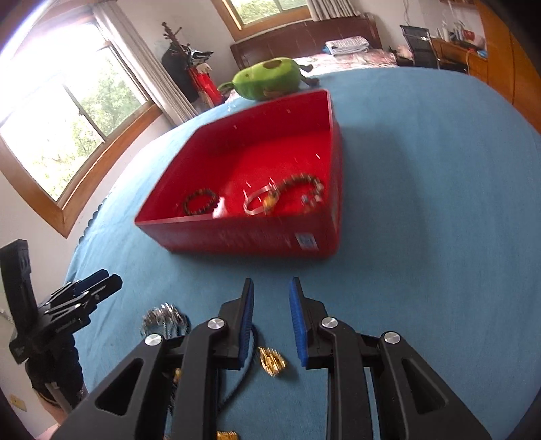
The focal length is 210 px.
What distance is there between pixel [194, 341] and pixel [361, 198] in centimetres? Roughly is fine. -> 20 centimetres
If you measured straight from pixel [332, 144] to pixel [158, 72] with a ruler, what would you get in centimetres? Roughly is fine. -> 215 centimetres
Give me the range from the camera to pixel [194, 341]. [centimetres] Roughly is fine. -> 6 centimetres
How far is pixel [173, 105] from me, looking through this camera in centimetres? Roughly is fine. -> 159 centimetres
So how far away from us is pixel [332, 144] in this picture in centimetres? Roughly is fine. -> 17 centimetres
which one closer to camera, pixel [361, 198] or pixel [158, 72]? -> pixel [361, 198]
